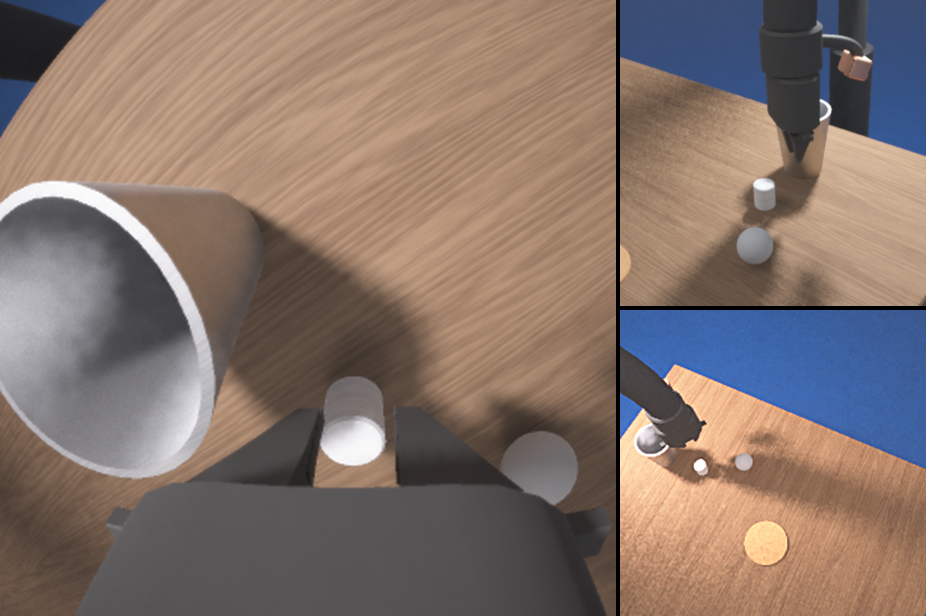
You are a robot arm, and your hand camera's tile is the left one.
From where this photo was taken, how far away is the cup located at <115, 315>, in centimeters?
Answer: 14.4 cm
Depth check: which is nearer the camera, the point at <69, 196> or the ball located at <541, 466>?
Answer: the point at <69, 196>
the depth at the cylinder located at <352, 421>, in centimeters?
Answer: 15.4 cm
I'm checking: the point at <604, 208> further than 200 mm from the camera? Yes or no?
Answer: no
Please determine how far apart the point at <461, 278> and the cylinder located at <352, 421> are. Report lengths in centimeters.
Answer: 7.3 cm
